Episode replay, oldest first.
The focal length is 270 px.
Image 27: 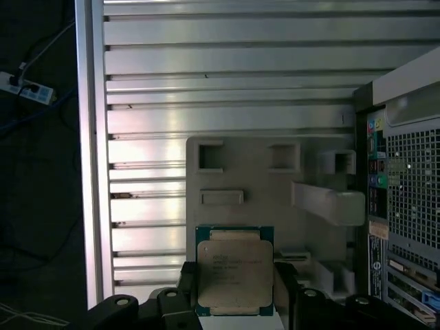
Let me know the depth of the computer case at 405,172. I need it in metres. 0.289 metres.
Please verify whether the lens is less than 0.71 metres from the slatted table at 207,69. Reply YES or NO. YES.
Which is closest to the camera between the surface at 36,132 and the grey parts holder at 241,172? The grey parts holder at 241,172.
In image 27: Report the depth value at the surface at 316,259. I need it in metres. 0.368 metres.
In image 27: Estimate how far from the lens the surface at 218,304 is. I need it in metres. 0.152 metres.
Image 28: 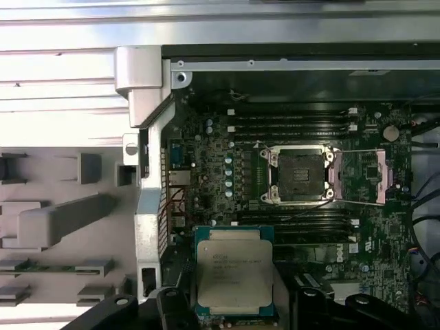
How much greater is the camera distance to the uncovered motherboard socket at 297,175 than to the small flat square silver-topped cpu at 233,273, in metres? 0.189 metres.
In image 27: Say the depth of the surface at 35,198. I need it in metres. 1.165 metres.
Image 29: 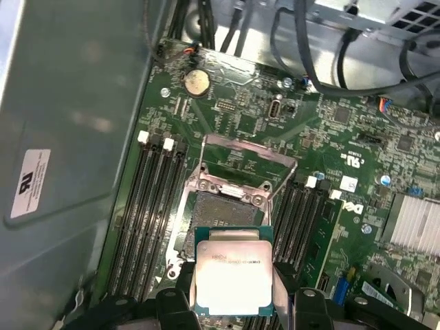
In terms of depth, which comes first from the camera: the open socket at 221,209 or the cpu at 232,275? The cpu.
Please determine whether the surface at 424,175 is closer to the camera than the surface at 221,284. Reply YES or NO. NO.
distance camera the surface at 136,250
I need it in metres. 0.232 metres.
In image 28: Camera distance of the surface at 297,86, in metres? 0.273 metres.
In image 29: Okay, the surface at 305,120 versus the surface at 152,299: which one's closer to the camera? The surface at 152,299.
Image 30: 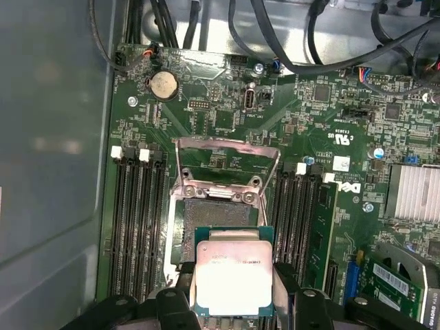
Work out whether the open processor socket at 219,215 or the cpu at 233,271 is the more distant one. The open processor socket.
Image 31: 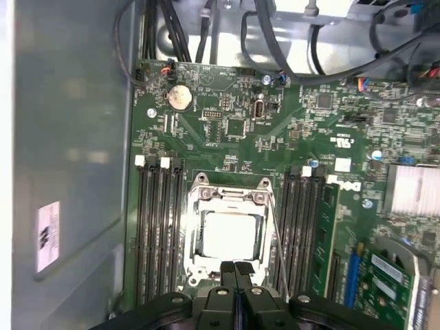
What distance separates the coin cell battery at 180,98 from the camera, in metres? 0.228 metres.
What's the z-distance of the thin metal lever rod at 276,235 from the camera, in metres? 0.244 metres.
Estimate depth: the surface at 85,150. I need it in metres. 0.159 metres.
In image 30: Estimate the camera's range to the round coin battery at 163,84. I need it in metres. 0.208 metres.
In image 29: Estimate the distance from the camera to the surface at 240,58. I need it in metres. 0.226 metres.
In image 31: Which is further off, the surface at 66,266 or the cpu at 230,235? The cpu at 230,235.
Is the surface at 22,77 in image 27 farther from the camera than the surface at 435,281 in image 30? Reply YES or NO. YES.
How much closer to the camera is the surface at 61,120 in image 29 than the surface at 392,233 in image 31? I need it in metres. 0.119 metres.
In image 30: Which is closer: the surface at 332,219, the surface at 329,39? The surface at 332,219.
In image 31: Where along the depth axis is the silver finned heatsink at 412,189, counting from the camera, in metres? 0.228 metres.
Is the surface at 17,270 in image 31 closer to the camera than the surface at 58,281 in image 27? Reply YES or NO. YES.
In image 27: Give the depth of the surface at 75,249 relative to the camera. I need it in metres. 1.175 metres.
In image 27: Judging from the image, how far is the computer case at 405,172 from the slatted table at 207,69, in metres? 0.268 metres.
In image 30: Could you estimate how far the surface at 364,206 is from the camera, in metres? 0.221 metres.
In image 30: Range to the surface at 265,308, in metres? 0.155 metres.
